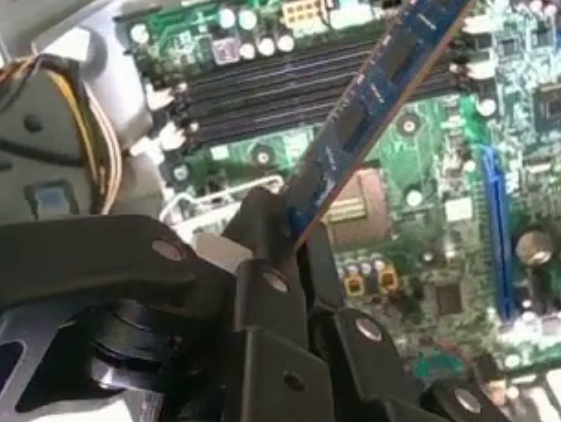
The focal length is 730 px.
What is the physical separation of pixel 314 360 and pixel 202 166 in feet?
0.938

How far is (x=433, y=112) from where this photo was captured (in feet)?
1.198

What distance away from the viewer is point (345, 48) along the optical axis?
0.346 metres

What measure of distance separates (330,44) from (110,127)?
0.118 m

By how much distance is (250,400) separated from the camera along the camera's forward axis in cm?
8.1

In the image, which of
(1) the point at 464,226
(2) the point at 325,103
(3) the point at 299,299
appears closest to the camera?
(3) the point at 299,299

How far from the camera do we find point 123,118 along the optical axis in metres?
0.374

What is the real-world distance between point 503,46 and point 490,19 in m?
0.015

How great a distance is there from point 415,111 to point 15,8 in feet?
0.669

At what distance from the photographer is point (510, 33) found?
350 mm

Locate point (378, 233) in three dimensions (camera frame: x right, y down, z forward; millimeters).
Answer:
(52, 13, 390)

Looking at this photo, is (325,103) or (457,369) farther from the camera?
(457,369)

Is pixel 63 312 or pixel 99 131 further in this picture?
pixel 99 131

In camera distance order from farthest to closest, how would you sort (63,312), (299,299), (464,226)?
(464,226) > (299,299) > (63,312)

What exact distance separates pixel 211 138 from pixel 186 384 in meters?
0.266

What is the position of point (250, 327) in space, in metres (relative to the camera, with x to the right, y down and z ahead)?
(-0.004, 0.016, 0.100)

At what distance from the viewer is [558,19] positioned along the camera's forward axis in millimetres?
344

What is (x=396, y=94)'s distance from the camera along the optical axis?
0.137 metres

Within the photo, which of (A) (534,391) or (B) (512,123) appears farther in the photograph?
(A) (534,391)

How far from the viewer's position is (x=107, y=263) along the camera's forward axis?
9.9 centimetres

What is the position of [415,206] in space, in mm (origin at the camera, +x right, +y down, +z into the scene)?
(70, -2, 385)

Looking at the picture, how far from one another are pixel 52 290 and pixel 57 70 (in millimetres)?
287

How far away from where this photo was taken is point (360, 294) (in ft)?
1.329
